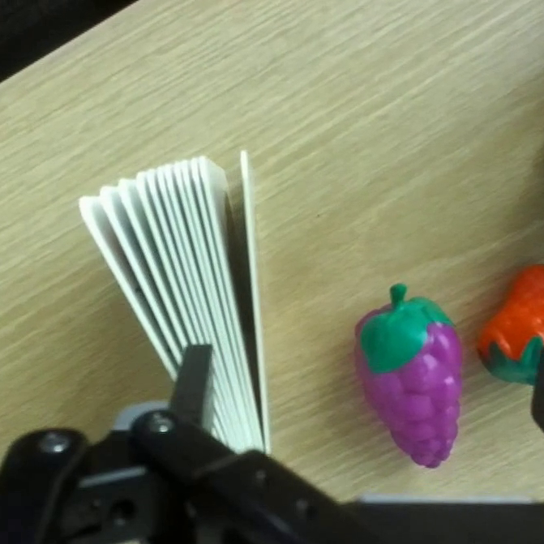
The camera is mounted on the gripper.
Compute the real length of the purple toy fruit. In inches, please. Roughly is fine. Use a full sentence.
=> The longest measurement of the purple toy fruit is around 3 in.
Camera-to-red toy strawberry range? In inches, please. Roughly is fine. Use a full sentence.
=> The camera is separated from the red toy strawberry by 9 in.
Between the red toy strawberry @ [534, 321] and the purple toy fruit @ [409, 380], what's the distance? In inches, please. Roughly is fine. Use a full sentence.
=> distance from the red toy strawberry to the purple toy fruit is roughly 2 in
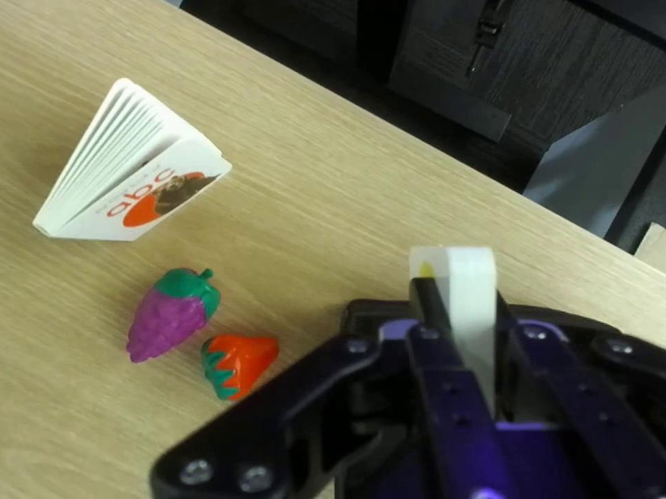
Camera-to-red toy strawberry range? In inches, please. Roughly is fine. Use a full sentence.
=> The camera is separated from the red toy strawberry by 13 in.
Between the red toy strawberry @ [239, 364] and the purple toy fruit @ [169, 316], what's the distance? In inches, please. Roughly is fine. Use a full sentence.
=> distance from the red toy strawberry to the purple toy fruit is roughly 2 in
